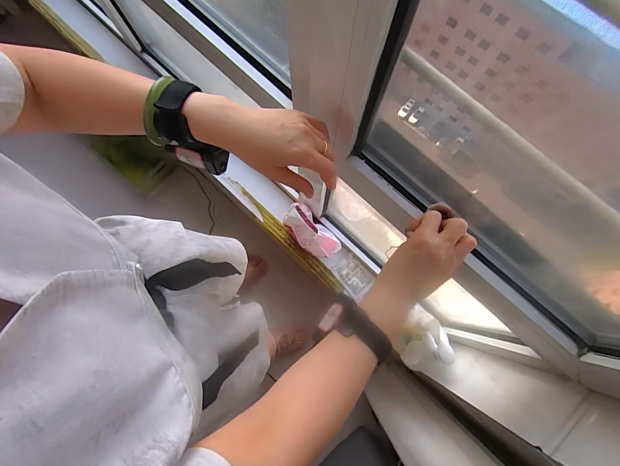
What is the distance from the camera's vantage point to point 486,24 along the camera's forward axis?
1.639ft

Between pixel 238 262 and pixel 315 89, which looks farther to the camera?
pixel 238 262

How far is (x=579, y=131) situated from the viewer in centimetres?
63.5

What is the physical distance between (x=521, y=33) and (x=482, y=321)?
0.624m

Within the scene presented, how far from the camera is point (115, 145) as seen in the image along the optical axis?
4.610 feet

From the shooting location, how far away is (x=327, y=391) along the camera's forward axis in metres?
0.301

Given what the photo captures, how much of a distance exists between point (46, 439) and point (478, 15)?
65.8cm

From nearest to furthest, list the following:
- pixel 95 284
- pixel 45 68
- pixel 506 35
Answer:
pixel 95 284
pixel 45 68
pixel 506 35

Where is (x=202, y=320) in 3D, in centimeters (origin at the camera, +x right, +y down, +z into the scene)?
(-13.9, 11.2, 42.0)

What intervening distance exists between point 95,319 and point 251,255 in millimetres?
1132

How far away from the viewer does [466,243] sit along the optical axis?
1.235ft

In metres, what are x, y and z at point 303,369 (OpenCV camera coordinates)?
(-0.006, 0.135, 0.323)

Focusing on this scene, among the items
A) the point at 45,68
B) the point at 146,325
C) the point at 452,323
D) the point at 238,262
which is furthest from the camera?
the point at 452,323

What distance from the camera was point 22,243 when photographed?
210mm

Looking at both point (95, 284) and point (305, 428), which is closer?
point (95, 284)

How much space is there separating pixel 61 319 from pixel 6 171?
139 millimetres

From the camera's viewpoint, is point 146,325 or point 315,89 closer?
point 146,325

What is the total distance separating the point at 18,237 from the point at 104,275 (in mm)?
58

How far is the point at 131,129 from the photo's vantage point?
340mm

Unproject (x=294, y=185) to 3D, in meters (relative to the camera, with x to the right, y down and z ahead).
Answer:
(-0.018, -0.053, 0.369)

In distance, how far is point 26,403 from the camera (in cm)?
16.6

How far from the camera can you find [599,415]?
416 mm

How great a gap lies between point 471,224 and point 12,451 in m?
0.435
